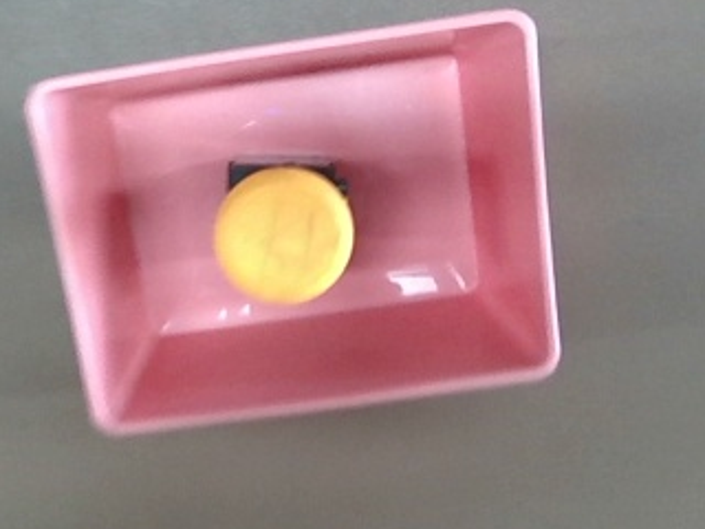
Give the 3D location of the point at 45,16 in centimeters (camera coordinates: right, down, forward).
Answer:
(-11.1, -8.9, 29.8)

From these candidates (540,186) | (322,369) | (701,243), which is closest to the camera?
(540,186)

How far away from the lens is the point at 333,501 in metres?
0.35

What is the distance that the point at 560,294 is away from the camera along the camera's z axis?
0.34 metres

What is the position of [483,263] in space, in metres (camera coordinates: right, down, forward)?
(0.048, 0.000, 0.322)

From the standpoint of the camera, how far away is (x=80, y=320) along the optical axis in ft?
0.82

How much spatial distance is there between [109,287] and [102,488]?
0.10 meters

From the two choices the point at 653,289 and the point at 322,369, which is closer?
the point at 322,369

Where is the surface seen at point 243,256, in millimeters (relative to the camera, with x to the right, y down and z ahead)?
(-31, -2, 237)

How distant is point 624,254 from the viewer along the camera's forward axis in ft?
1.10

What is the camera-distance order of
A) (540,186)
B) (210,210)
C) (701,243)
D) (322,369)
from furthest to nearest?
(701,243)
(210,210)
(322,369)
(540,186)

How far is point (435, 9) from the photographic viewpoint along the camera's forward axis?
12.20 inches

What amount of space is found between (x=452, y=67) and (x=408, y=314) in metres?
0.09

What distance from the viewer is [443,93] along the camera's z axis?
1.032ft

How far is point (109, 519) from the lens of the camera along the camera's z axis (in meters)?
0.34

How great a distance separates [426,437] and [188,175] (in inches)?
5.53

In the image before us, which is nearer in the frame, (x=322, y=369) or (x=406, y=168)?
(x=322, y=369)

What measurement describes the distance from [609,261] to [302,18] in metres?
0.15

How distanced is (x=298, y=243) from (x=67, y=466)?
165 millimetres

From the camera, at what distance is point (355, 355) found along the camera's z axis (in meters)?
0.29

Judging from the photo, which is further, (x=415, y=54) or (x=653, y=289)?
(x=653, y=289)

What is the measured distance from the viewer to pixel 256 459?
34.2cm

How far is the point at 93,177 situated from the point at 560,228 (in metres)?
0.17
